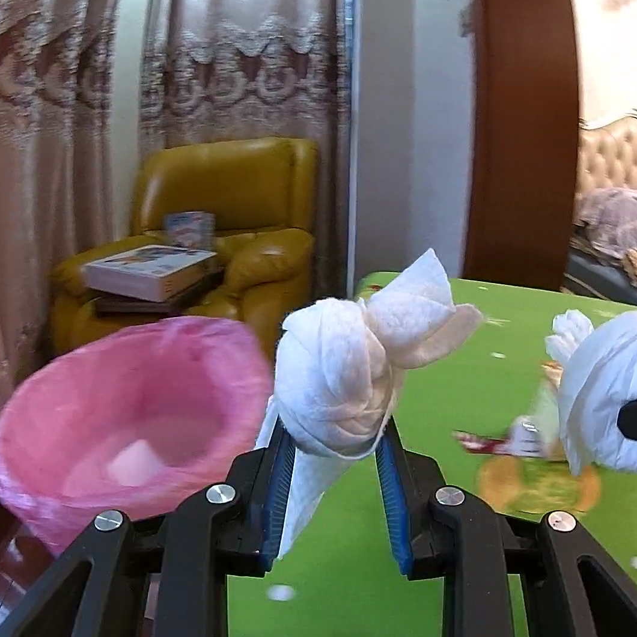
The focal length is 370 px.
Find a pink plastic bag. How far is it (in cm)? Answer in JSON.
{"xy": [139, 418], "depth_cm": 36.4}
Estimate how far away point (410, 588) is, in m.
0.166
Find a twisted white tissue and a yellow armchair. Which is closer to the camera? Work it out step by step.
Twisted white tissue: pixel (343, 358), depth ≈ 9.6 cm
Yellow armchair: pixel (256, 187), depth ≈ 141.7 cm
Compare the depths: 9.6 < 141.7
Answer: twisted white tissue
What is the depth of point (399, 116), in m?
1.368
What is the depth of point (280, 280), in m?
1.023
